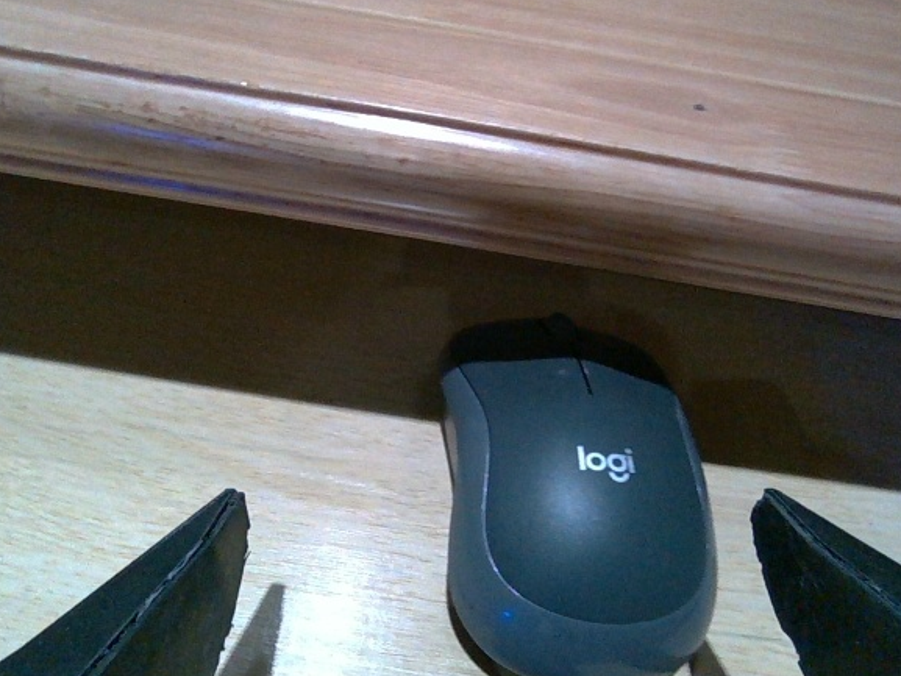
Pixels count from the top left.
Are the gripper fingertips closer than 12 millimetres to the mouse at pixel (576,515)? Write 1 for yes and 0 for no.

0

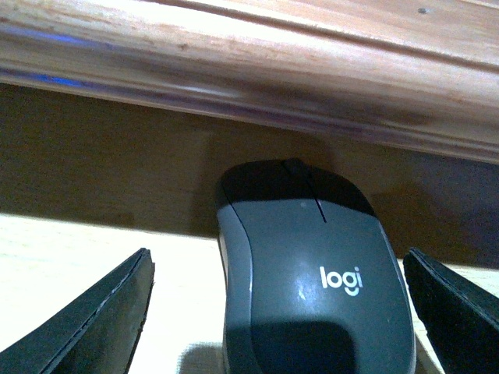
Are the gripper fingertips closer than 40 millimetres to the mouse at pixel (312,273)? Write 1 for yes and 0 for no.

1

